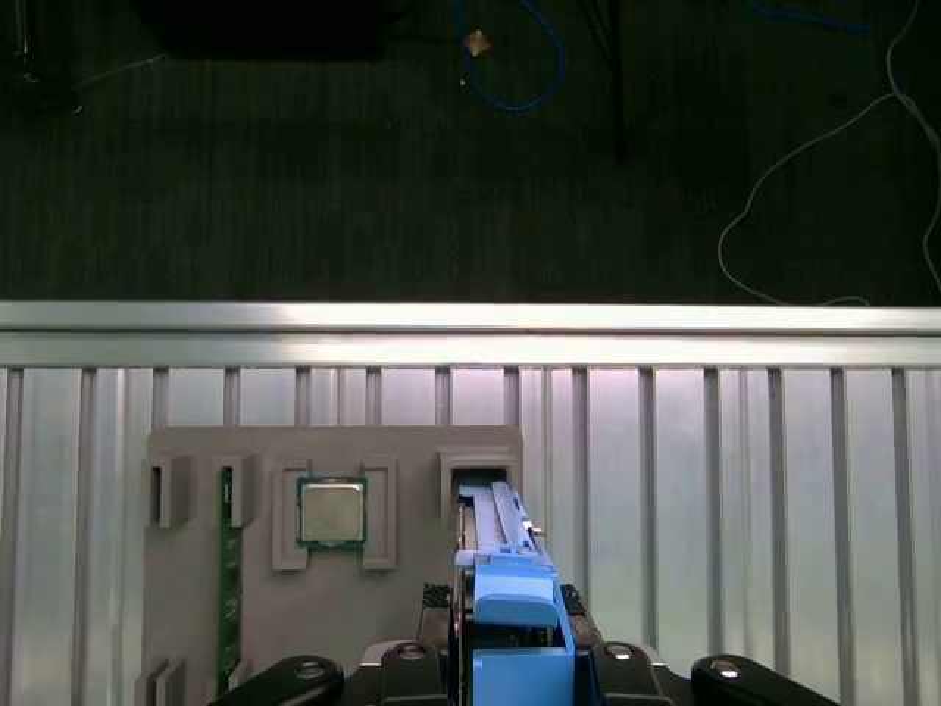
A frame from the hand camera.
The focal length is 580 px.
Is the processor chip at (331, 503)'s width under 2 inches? Yes
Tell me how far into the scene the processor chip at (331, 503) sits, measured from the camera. It's 31.1 centimetres away.
